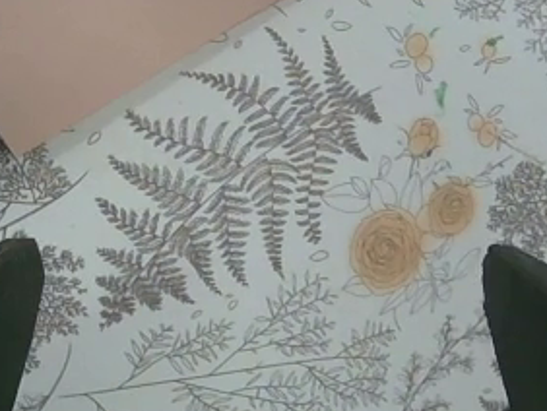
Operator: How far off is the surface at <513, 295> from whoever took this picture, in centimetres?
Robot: It's roughly 13.3 centimetres from the lens.
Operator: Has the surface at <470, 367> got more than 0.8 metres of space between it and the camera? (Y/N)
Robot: N.
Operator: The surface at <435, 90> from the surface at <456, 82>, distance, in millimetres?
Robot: I'd say 13 millimetres.
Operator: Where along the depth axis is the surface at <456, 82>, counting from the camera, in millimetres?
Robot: 373 millimetres from the camera.
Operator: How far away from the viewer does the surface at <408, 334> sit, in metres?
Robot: Roughly 0.378 metres from the viewpoint.
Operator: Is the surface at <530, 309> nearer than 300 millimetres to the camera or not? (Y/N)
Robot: Y.
